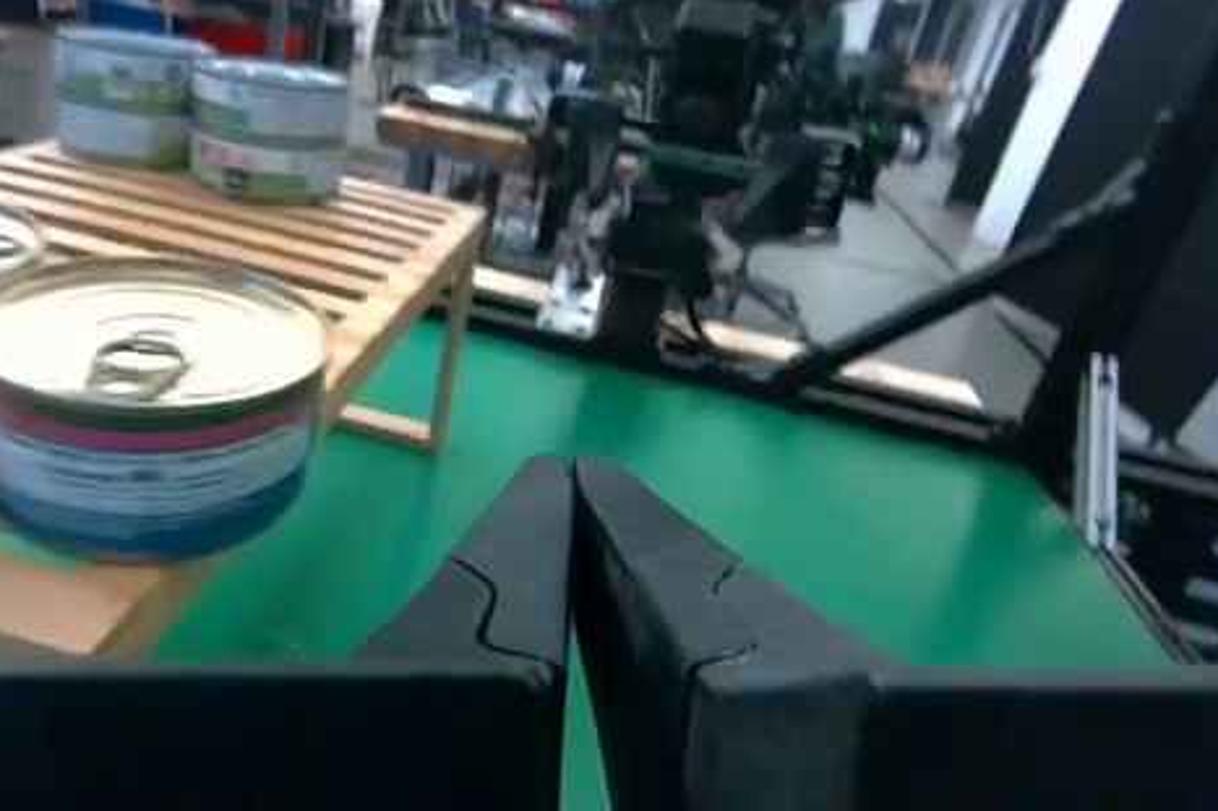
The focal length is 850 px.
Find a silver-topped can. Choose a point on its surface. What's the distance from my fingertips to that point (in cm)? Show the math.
Where the fingertips would meet: pixel (578, 498), depth: about 11.0 cm
Silver-topped can: pixel (269, 105), depth: about 44.5 cm
Forward = object depth - fingertip depth = 44.5 - 11.0 = 33.5 cm
Right of the fingertips: about -13.1 cm
Down from the fingertips: about -14.8 cm
Total distance = sqrt(forward^2 + right^2 + down^2) = sqrt(33.5^2 + (-13.1)^2 + (-14.8)^2) = 38.9 cm
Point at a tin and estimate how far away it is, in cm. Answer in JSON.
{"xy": [142, 408], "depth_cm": 17.5}
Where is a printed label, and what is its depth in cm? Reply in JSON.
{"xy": [136, 494], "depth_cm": 18.3}
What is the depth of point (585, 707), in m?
0.398
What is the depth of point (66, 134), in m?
0.462
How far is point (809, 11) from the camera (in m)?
0.506
